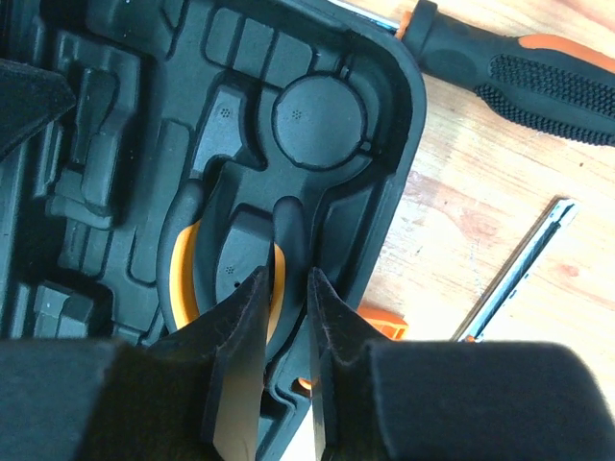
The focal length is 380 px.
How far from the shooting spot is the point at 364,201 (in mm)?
141

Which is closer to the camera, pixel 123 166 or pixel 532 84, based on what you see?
pixel 532 84

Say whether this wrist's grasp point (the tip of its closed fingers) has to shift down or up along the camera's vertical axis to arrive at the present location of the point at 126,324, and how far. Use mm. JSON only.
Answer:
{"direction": "down", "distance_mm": 28}

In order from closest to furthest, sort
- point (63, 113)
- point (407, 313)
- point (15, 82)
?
point (15, 82) → point (63, 113) → point (407, 313)

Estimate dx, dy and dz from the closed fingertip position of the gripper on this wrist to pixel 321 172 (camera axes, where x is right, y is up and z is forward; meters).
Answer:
(0.013, 0.042, 0.005)

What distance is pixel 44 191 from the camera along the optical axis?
0.489 ft

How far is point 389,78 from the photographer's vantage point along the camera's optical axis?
135 millimetres

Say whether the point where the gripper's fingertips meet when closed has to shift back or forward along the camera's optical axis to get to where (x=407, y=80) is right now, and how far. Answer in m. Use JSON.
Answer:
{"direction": "back", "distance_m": 0.026}

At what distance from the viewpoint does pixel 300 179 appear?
157 millimetres

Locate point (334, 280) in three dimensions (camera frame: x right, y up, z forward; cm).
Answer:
(1.2, -2.1, 14.9)

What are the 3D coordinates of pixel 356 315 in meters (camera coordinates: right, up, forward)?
(0.013, -0.022, 0.095)

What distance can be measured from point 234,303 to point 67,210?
3.94 inches

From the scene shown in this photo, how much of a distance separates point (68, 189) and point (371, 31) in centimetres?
13.1

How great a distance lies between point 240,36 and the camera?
5.79 inches

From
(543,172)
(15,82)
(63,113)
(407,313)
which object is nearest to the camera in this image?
(15,82)

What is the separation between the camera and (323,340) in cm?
8.2

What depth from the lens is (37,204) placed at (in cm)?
15.0

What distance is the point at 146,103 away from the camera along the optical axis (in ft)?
0.49

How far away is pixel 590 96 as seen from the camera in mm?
124

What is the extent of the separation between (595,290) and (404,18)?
0.500 feet

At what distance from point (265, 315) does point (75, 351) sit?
110mm

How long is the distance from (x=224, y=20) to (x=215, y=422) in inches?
5.56

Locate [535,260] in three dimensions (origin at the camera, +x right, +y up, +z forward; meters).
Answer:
(0.107, -0.015, 0.171)

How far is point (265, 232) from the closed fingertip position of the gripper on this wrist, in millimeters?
20

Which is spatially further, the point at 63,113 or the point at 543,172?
the point at 543,172

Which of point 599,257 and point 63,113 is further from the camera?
point 599,257

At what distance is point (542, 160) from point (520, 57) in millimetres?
53
